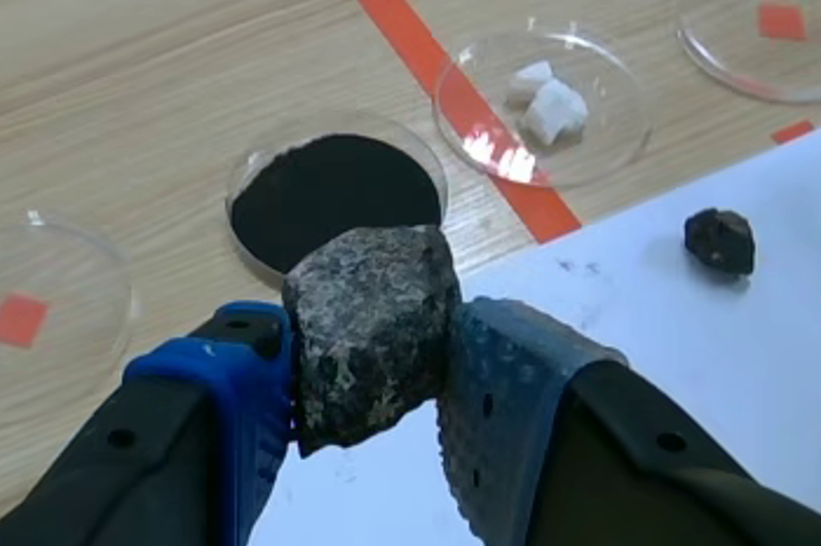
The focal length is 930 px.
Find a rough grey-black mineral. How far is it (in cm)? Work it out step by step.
Pixel: (371, 301)
Endpoints: (365, 228), (384, 428)
Size in the image = sqrt((384 - 365)^2 + (428 - 228)^2) = 201 px
Actual size: about 3.3 cm
Depth = focal length * actual size / size in the image = 930 * 3.3 / 201 = 15.3 cm
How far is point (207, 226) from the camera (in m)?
0.36
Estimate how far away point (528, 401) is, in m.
0.12
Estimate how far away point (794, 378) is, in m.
0.32
